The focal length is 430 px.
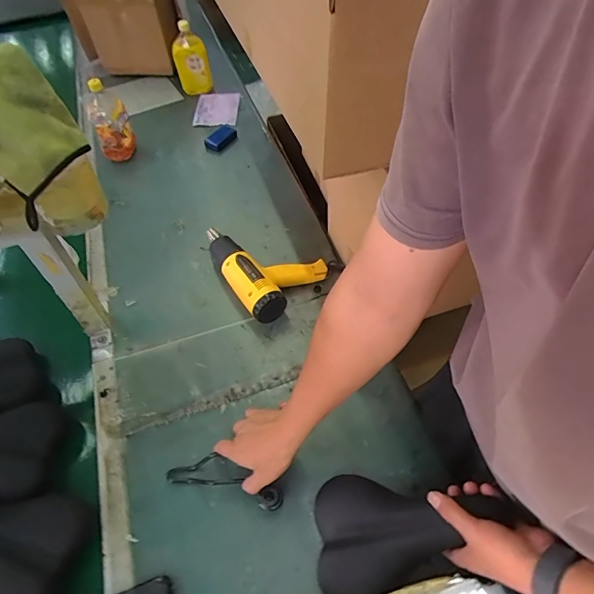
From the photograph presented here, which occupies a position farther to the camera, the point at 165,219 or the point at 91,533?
the point at 165,219

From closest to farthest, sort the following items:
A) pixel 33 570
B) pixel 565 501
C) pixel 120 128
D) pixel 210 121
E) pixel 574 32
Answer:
pixel 574 32, pixel 565 501, pixel 33 570, pixel 120 128, pixel 210 121

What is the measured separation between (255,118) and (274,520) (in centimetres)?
114.6

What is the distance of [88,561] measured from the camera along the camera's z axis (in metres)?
0.629

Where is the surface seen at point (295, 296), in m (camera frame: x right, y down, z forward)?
(-0.003, -0.001, 0.897)

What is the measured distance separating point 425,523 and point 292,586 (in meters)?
0.214

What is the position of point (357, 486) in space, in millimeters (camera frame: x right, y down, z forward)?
(88, 276, 622)

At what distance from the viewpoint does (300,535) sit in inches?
25.14

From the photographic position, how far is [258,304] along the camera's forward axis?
816 mm

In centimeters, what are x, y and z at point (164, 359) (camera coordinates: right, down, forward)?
(-25.5, 12.1, 82.2)

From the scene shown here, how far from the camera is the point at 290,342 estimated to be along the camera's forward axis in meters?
0.825

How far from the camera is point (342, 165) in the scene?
578mm

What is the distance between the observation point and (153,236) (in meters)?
1.024

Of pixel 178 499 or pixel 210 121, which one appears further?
pixel 210 121

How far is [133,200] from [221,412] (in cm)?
66.4

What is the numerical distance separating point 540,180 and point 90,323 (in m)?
0.813

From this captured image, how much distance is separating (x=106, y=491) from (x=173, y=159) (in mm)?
899

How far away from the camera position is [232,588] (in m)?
0.599

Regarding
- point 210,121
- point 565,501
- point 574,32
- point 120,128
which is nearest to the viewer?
point 574,32

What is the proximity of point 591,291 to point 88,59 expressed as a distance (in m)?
2.270

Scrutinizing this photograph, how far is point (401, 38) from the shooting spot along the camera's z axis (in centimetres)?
46.7

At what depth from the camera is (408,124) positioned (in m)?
0.306

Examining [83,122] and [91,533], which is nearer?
[91,533]
